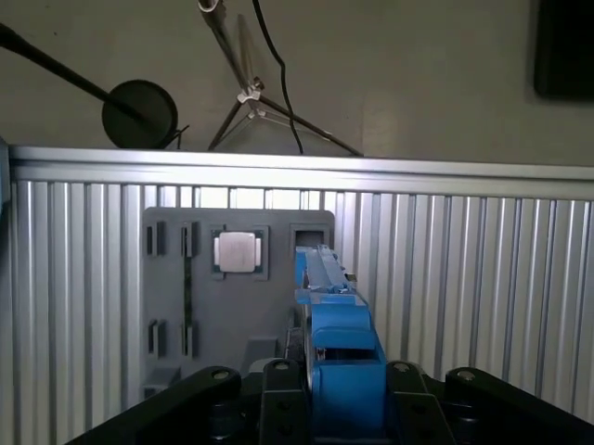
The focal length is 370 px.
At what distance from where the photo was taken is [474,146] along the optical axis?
3.977 ft

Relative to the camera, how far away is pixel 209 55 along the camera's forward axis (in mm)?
1165

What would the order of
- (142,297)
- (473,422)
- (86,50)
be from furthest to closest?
1. (86,50)
2. (142,297)
3. (473,422)

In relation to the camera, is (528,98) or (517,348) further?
(528,98)

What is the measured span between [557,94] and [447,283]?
113.7 centimetres

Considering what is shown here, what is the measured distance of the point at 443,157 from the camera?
1210 millimetres

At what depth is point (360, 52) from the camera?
3.932 feet

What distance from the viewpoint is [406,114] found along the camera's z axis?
3.944 ft

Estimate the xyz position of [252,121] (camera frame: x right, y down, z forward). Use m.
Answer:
(-0.135, -0.327, 1.136)

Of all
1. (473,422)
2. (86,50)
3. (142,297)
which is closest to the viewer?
(473,422)

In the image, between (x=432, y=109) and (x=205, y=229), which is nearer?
(x=205, y=229)

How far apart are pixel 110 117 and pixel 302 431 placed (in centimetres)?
120.4

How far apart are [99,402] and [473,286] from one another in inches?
17.12

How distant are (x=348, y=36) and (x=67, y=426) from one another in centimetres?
123.8

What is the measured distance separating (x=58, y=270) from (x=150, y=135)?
78.1cm

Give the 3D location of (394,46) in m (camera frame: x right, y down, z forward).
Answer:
(0.324, -0.597, 1.203)

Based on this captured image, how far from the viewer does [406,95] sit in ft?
3.944

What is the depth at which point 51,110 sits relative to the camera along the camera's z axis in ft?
3.781

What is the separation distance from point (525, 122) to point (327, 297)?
137.4 cm

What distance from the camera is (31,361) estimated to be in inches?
15.53

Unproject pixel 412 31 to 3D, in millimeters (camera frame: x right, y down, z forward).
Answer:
(383, -649, 1206)

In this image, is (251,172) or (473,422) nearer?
(473,422)

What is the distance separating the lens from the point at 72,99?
3.787 ft
